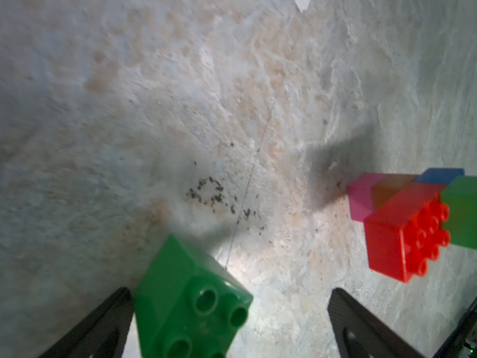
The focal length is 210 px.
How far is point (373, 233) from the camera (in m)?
0.120
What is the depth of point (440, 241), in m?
0.123
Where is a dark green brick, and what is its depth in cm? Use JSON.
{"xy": [188, 308], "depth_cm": 7.5}
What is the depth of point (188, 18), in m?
0.105
